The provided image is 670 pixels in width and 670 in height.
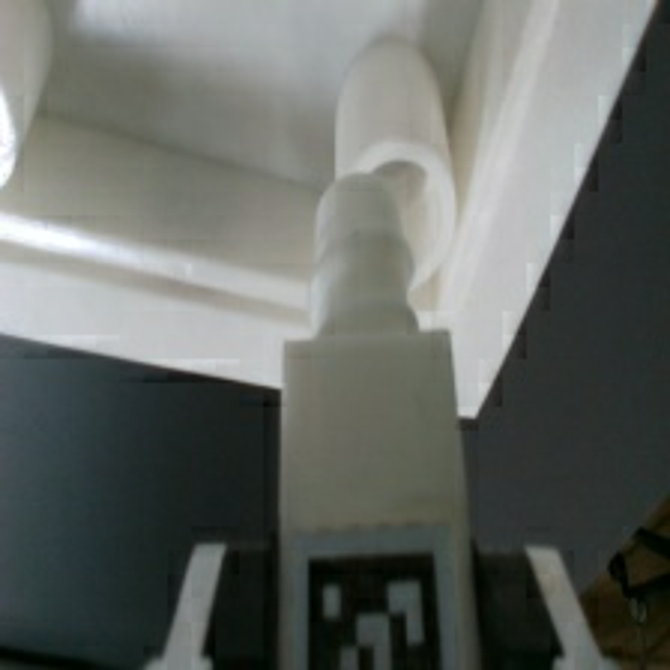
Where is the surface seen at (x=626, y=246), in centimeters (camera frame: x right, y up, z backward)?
(10.4, 1.7, -17.3)

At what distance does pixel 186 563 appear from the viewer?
0.284 metres

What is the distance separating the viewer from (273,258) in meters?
0.144

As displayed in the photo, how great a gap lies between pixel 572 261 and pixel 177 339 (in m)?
0.141

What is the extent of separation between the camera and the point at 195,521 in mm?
262

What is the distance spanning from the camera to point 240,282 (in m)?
0.142

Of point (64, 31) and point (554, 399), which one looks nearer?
point (64, 31)

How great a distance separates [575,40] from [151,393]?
18.0 centimetres

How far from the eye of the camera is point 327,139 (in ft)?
0.493

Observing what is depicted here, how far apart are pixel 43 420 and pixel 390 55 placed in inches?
7.35

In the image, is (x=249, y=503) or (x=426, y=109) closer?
(x=426, y=109)

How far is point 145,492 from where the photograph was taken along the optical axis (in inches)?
9.75

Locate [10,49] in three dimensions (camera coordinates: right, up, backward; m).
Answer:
(-0.082, 0.039, -0.117)

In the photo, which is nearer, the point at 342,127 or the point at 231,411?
the point at 342,127

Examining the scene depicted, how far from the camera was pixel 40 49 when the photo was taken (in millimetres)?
128

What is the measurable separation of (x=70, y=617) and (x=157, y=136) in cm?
25.5

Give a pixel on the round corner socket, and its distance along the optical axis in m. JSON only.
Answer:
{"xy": [399, 127], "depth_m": 0.122}

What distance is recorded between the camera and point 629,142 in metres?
0.153
